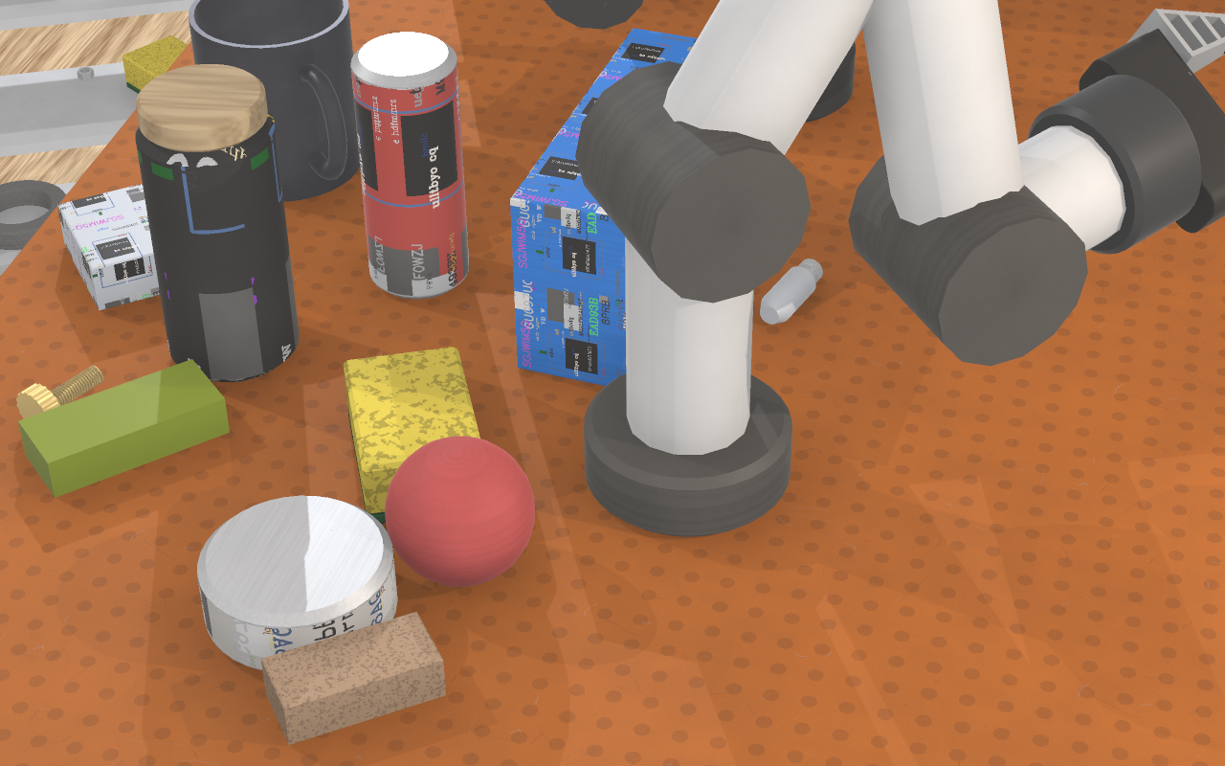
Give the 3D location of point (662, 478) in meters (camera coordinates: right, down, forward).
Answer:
(0.023, 0.043, 1.027)

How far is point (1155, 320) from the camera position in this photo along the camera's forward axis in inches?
46.38

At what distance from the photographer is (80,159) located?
2736mm

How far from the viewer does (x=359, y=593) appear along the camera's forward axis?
0.968 m

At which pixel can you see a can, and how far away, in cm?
(412,164), 114.5 cm

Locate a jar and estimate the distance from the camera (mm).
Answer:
(217, 220), 1079 mm

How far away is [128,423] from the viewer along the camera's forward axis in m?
1.084

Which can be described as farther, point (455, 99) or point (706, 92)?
point (455, 99)

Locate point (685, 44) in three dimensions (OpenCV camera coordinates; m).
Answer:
(0.039, -0.179, 1.206)

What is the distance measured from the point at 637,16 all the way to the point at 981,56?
0.529m

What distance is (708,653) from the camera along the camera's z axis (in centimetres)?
98.6

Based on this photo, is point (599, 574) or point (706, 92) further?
point (599, 574)

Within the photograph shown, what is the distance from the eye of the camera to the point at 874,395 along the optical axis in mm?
1130

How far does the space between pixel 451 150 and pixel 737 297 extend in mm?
223

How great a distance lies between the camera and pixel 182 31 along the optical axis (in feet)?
9.804

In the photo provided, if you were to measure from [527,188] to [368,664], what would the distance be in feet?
0.863

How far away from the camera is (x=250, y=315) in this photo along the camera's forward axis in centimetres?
111.7

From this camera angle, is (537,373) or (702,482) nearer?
(702,482)

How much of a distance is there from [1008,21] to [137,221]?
1.863 ft
